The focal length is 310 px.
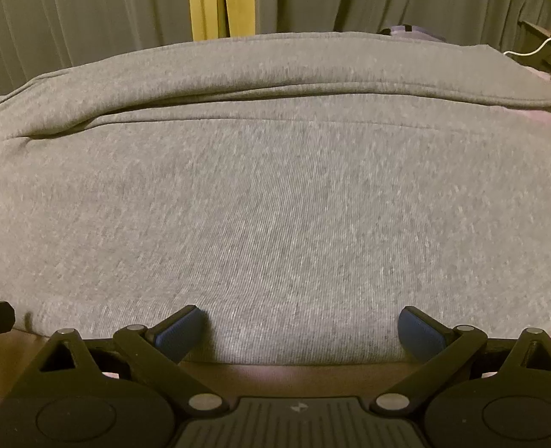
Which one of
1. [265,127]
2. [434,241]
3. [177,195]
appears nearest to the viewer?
[434,241]

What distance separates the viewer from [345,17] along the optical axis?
0.943 m

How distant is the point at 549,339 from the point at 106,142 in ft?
0.923

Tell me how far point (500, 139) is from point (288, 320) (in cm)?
22.5

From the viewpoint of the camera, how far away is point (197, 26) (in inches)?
36.32

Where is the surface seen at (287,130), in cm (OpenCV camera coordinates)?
(0.8, -6.5, 21.5)

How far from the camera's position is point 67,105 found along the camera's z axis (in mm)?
230

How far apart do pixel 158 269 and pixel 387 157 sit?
0.511 feet

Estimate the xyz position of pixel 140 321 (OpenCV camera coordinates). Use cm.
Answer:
(-6.3, 4.5, 13.3)

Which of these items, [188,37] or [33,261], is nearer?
[33,261]

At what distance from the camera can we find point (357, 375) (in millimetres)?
118

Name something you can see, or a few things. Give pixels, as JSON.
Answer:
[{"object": "white cable", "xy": [524, 54]}]

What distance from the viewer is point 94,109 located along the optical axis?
230 millimetres

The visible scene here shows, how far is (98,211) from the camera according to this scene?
0.598ft

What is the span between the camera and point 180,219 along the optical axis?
0.574 feet

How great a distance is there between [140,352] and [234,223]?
0.340 ft

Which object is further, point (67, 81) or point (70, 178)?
point (67, 81)

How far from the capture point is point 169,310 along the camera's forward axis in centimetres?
13.8
